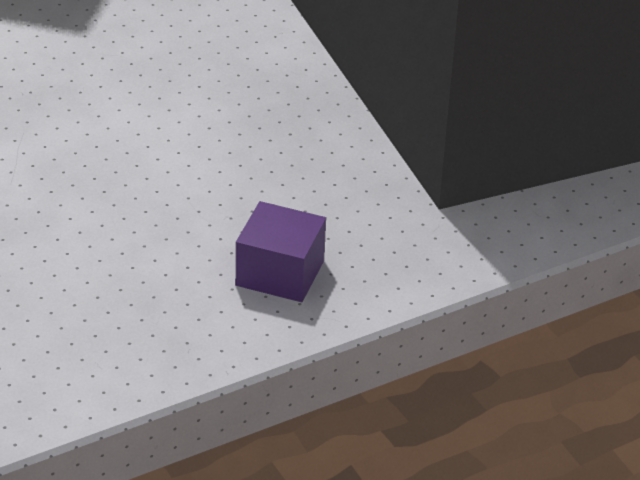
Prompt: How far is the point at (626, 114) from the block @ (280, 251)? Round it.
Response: 7 in

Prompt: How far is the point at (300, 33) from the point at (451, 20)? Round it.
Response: 6 in

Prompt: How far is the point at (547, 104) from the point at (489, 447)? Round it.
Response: 33 in

